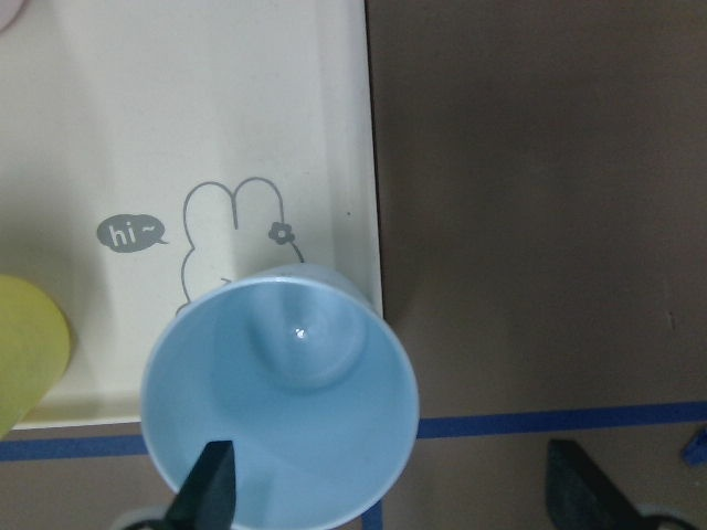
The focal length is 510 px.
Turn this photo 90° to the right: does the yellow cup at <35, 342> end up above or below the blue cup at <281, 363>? above
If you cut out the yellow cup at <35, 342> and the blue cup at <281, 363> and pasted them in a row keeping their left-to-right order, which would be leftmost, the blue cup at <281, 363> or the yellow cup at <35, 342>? the yellow cup
